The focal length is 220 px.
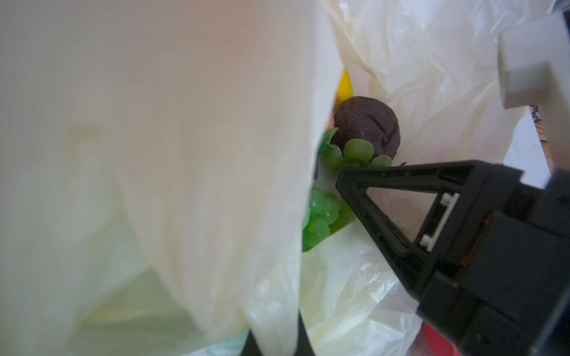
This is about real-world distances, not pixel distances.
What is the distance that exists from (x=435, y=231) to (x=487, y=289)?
0.090 feet

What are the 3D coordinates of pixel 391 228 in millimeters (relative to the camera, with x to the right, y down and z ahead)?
(59, 26, 123)

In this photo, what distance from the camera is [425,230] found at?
0.354ft

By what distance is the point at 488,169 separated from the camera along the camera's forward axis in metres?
0.094

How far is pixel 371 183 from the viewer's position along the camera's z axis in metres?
0.139

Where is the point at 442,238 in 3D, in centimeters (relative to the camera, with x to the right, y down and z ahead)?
(6.9, 2.4, 9.8)

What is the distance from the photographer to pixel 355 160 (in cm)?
15.6

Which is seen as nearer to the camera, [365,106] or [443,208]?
[443,208]

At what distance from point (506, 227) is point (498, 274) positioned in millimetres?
16

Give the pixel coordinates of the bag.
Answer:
[177, 114]

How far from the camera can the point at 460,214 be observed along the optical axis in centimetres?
9.6

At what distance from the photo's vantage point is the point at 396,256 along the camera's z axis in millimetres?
114

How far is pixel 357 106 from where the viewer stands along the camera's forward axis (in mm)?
158

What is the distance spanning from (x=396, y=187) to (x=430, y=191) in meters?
0.017

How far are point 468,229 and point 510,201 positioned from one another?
0.017m

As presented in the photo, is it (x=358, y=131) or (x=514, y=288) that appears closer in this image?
(x=514, y=288)

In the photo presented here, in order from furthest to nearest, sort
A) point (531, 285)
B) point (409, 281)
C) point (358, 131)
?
point (358, 131) > point (409, 281) > point (531, 285)

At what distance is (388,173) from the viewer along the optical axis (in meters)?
0.132
